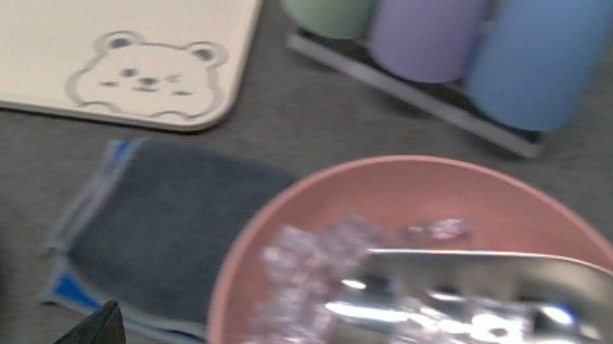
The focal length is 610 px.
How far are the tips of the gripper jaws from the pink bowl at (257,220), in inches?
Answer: Approximately 7.4in.
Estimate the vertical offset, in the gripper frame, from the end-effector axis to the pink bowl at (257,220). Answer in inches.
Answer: 3.5in down.
